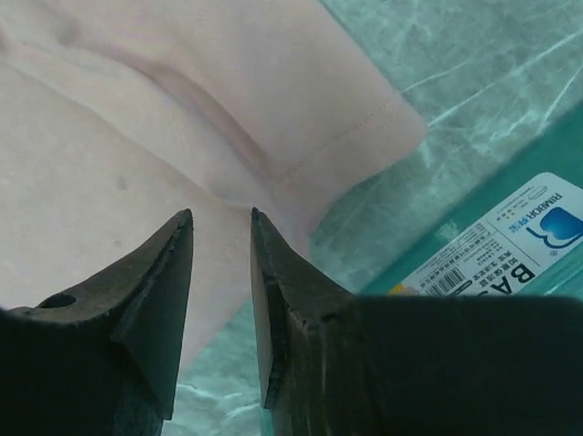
Projected onto the approach axis, the distance from the fingertips to the cloth @ (94, 68) comes to 0.058 metres.
The distance separating the barcode label @ (454, 277) from the fingertips is 0.115 metres.
The side-to-side move that centers the gripper on the cloth @ (94, 68) is 0.051 metres left.
